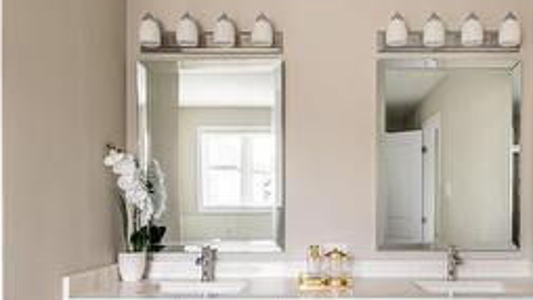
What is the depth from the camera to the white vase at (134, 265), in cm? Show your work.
Edges: (132, 251), (132, 282)
Real size parallel to the image plane ≈ 15.6 cm
Size in pixels = 282 - 251 = 31 px
Focal length ≈ 560 px
Depth = focal length · real size / size in pixels = 560 · 15.6 / 31 = 281.8 cm
